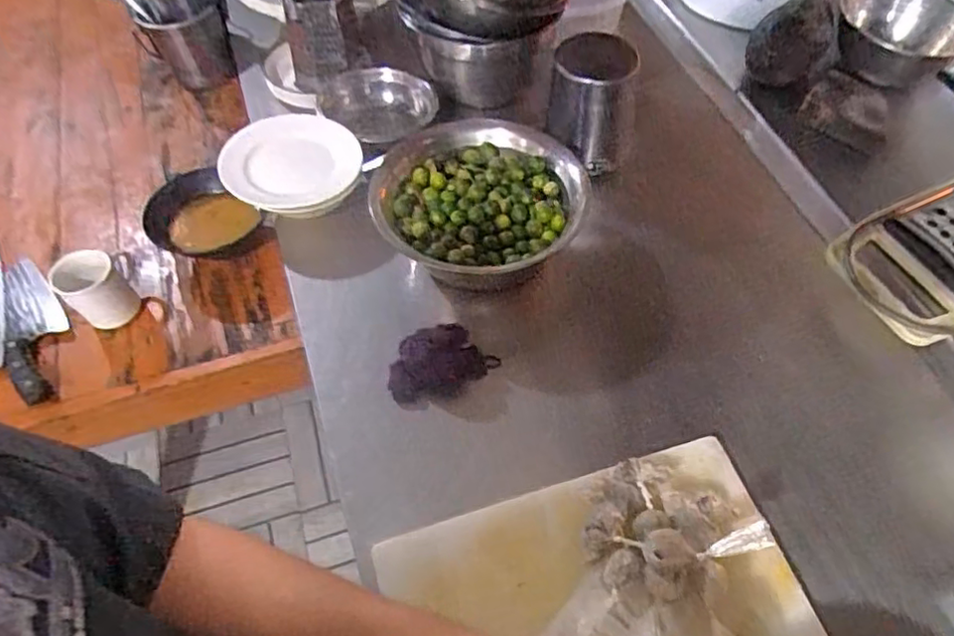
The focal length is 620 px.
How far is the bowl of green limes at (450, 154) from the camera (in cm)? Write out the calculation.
Edge pixels: (367, 202), (588, 202)
True span ~ 30.0 cm
Apparent span = 588 - 367 = 221 px
Distance = focal length * true span / apparent span = 620 * 30.0 / 221 = 84.2 cm
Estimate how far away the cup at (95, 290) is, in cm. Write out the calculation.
Edge pixels: (66, 254), (123, 326)
True span ~ 12.3 cm
Apparent span = sqrt((123 - 66)**2 + (326 - 254)**2) = 92 px
Distance = focal length * true span / apparent span = 620 * 12.3 / 92 = 82.9 cm
